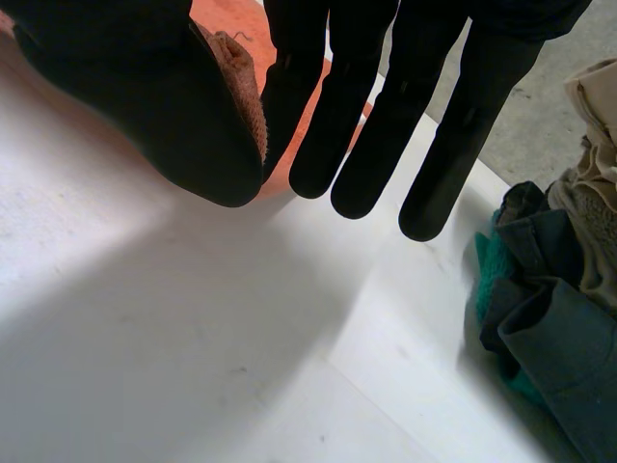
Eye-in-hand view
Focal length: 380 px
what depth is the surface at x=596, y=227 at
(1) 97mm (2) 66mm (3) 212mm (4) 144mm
3
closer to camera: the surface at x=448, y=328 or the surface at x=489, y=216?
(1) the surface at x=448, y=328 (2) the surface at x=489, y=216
1
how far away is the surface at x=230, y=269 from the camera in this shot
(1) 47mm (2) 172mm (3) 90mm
2
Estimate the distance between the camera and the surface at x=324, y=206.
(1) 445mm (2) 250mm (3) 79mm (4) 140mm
2
